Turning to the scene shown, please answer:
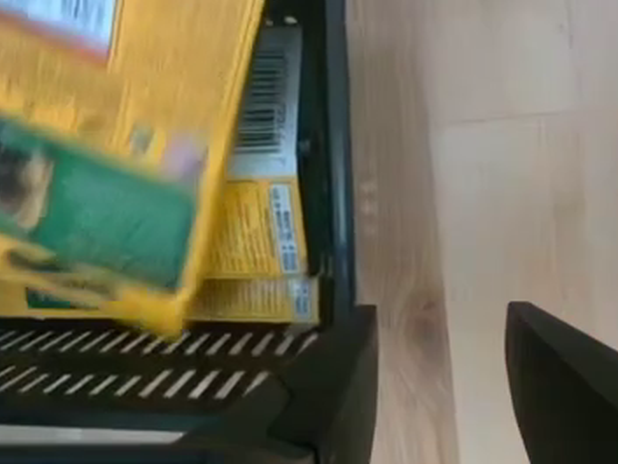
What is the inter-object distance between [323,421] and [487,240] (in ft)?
0.383

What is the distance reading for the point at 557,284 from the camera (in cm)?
16.0

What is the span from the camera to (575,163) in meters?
0.156

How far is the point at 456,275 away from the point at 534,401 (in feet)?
0.283

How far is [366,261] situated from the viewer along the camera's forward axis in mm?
177

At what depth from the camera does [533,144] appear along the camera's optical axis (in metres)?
0.160

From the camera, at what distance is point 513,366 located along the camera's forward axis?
9.6 centimetres

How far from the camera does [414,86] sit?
0.169m

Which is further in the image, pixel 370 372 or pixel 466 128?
pixel 466 128

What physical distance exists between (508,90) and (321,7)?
6.3 centimetres

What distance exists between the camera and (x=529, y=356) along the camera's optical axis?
87mm

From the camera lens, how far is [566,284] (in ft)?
0.524

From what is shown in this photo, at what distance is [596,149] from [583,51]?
0.094ft

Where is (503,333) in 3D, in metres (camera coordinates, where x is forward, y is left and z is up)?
(0.166, -0.059, -0.031)

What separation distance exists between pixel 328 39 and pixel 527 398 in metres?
0.091

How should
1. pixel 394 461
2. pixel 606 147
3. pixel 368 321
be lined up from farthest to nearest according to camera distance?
1. pixel 394 461
2. pixel 606 147
3. pixel 368 321

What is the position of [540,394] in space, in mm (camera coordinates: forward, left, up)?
(83, -35, -25)

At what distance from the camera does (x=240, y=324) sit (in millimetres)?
171

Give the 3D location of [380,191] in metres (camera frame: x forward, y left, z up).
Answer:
(0.174, -0.023, 0.012)

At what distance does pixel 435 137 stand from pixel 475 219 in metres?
0.028

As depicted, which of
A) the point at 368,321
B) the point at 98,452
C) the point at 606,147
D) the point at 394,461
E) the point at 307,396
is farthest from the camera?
the point at 394,461

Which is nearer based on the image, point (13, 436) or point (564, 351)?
point (564, 351)
